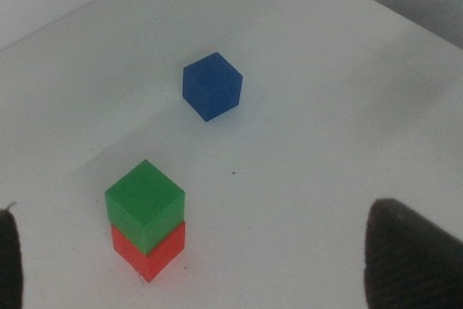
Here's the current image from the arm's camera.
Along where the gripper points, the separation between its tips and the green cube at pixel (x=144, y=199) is 316 millimetres.
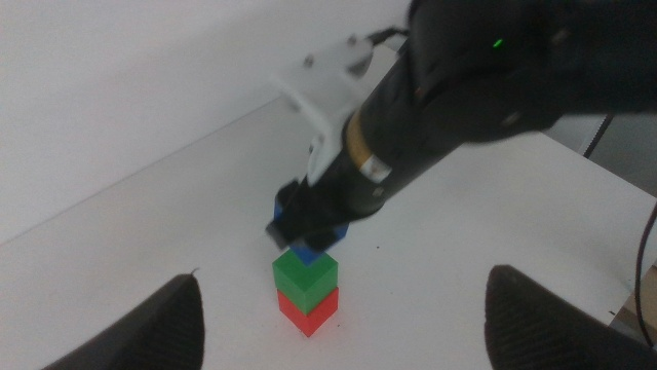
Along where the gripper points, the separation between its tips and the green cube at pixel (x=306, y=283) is 301 millimetres.
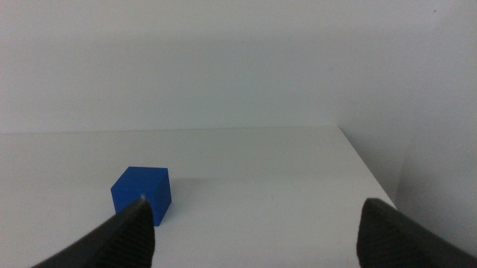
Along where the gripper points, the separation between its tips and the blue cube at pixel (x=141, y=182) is 248 millimetres.
